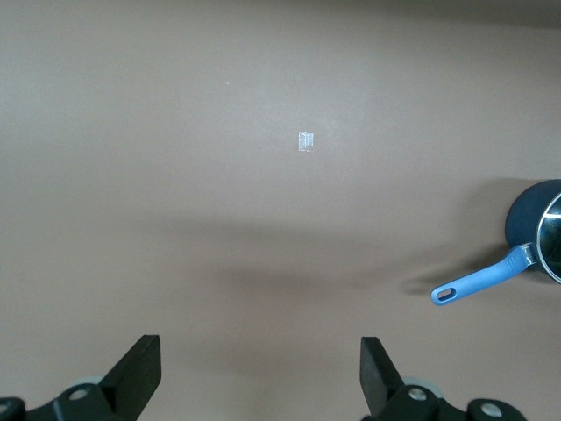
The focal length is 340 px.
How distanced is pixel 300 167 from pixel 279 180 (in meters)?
0.04

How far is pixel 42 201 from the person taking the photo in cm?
58.8

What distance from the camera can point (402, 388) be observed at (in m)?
0.11

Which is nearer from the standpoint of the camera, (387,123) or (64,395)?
(64,395)

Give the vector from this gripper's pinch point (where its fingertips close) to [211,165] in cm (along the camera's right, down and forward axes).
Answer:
(-11.0, -14.5, 40.8)

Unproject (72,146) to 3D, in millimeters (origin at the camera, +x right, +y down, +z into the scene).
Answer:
(-359, -115, 573)

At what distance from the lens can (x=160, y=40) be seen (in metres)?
0.55

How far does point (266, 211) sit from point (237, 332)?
0.23 m

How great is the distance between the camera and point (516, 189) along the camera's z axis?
1.860 feet

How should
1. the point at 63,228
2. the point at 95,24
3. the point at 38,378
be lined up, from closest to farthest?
1. the point at 95,24
2. the point at 63,228
3. the point at 38,378

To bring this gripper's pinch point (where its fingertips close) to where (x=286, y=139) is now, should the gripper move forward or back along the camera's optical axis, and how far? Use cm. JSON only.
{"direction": "forward", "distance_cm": 40.0}

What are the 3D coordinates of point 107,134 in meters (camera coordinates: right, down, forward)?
(-0.296, -0.134, 0.569)

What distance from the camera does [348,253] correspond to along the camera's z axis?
23.20 inches

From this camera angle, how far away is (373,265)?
23.29 inches

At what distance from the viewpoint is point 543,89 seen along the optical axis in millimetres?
543

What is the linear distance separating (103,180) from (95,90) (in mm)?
148

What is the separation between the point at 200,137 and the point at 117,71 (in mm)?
172

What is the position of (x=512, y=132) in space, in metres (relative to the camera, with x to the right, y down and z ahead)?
(0.377, -0.135, 0.554)

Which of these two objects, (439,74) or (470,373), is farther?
(470,373)

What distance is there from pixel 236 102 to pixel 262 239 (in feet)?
0.76

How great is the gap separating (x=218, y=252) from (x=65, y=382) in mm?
395

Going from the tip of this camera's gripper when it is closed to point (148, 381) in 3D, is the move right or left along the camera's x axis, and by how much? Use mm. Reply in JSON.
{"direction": "left", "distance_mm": 45}

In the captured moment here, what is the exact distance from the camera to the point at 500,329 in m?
0.60

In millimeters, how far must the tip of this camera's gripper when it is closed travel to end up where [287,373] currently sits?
516

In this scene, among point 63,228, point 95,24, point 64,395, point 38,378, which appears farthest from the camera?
point 38,378

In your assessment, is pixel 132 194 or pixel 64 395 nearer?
pixel 64 395

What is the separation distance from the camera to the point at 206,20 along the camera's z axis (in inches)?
21.23
